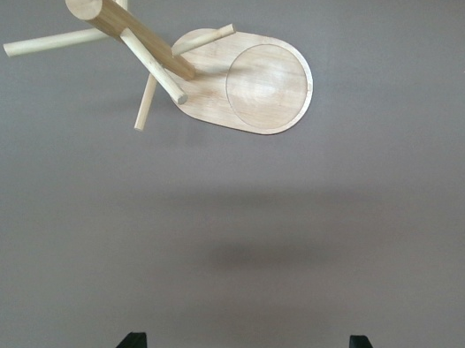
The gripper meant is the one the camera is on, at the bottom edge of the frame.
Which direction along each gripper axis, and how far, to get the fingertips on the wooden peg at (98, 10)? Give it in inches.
It's 4 inches left, 7 inches up and 3 inches forward in the gripper's frame.
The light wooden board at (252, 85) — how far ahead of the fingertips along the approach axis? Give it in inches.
14 inches from the fingertips.
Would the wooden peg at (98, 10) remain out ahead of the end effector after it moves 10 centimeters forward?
no
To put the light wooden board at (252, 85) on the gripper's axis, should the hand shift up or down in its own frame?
Shift up.
